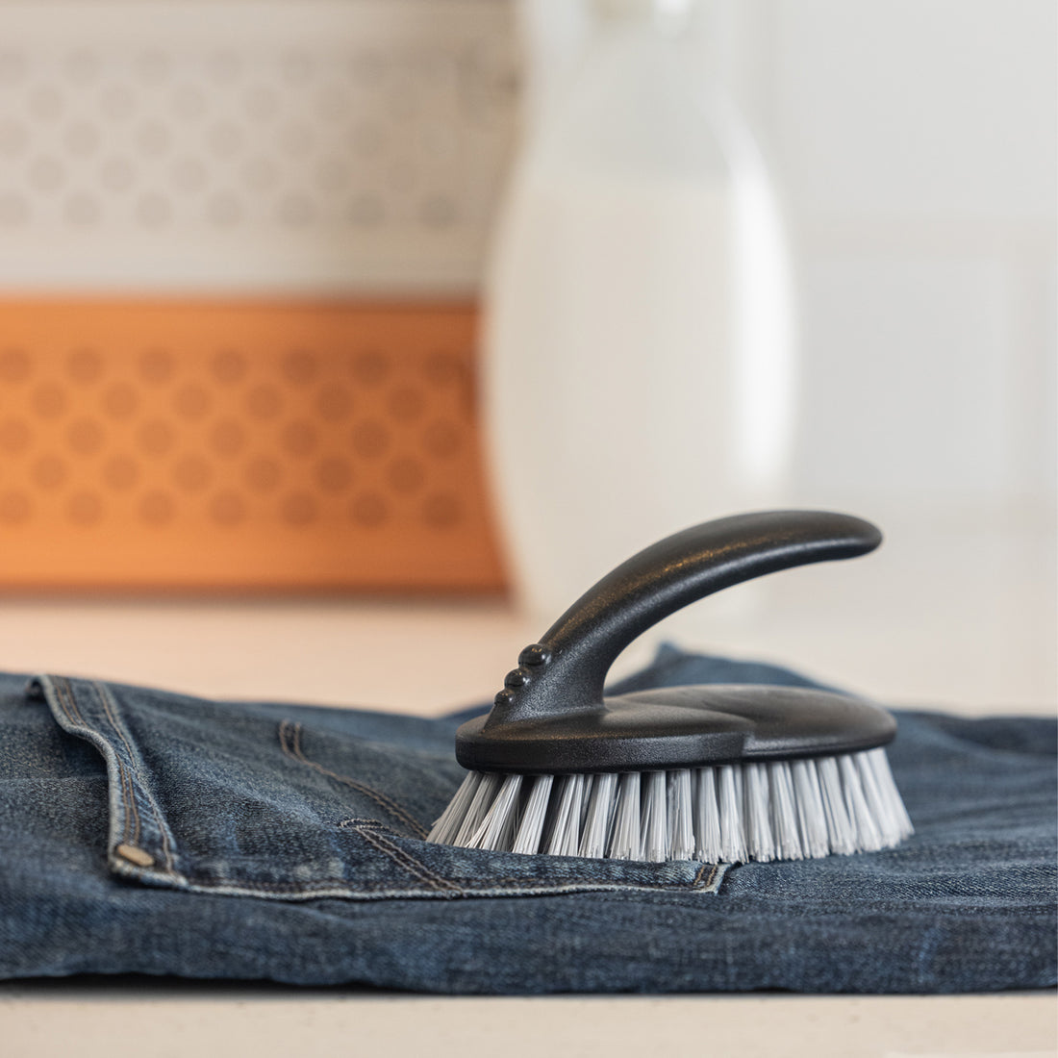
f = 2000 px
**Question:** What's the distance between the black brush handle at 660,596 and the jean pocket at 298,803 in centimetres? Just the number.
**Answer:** 12.4

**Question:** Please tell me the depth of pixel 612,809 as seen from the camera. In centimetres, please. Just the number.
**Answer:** 60.0

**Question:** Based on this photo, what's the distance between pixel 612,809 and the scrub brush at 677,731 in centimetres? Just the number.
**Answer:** 3.5

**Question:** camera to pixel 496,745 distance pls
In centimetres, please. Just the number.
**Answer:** 57.4

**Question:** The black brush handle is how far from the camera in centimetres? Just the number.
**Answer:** 59.2

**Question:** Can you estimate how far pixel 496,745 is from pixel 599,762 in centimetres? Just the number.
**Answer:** 3.0

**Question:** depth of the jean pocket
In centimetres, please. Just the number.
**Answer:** 59.8

